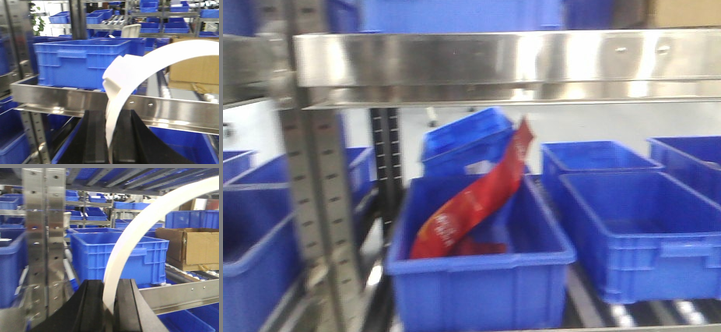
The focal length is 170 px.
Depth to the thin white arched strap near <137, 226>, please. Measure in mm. approximately 96 mm
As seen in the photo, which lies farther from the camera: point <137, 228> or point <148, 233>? point <148, 233>
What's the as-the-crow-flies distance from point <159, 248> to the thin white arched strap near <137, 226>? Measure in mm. approximately 560 mm
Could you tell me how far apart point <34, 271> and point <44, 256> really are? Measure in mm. approximately 54 mm
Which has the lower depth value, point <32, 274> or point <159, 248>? point <32, 274>
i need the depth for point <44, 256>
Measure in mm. approximately 548 mm
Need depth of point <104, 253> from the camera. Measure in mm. approximately 548 mm
